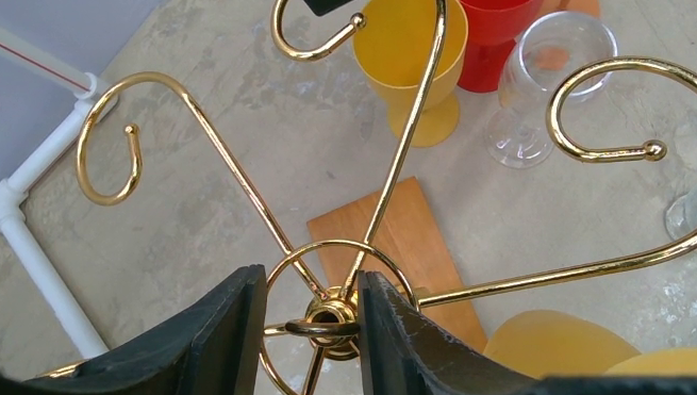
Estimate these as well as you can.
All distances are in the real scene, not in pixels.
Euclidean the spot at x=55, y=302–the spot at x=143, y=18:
364 millimetres.
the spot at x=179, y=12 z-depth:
570 millimetres.
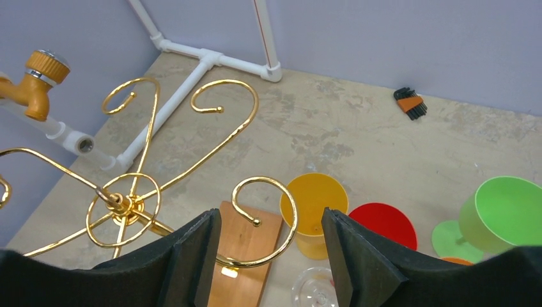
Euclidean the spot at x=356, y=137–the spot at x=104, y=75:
625 millimetres.
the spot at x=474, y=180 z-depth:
487 millimetres.
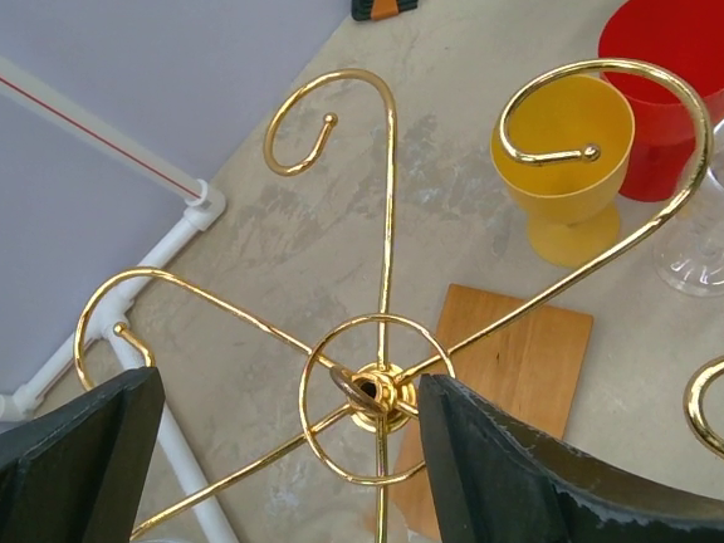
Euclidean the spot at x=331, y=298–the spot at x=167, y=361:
216 millimetres.
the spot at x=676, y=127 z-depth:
354 millimetres.
